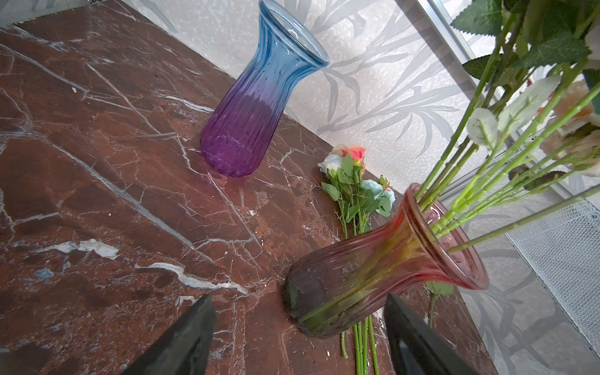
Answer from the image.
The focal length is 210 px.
Which way, right or left in the image, would the red vase @ (340, 283) be shoved if the purple vase @ (238, 132) were pushed straight into it? Answer: right
Relative to the red vase @ (340, 283), is a rightward gripper move in the camera view a move away from or toward it? Answer: toward
